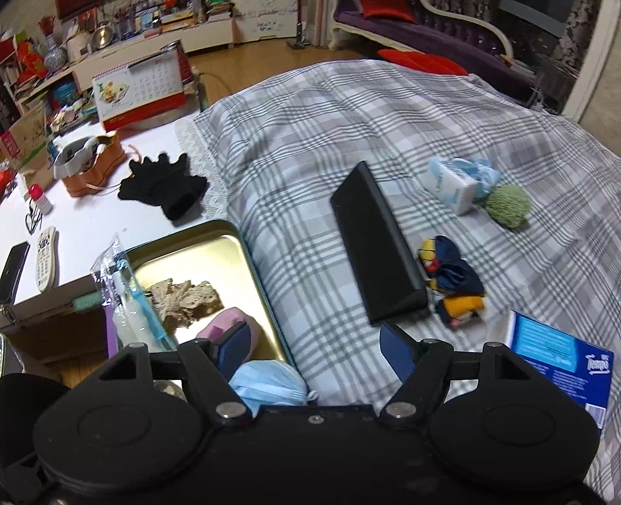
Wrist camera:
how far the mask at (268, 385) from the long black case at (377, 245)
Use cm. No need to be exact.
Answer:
17 cm.
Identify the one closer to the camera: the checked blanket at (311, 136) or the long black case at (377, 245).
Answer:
The long black case.
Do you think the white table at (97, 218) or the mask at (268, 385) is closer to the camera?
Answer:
The mask.
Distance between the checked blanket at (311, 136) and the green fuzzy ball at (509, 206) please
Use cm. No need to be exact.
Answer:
31 cm.
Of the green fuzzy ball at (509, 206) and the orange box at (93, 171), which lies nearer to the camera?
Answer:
The green fuzzy ball.
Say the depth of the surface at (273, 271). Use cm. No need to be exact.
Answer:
34 cm.
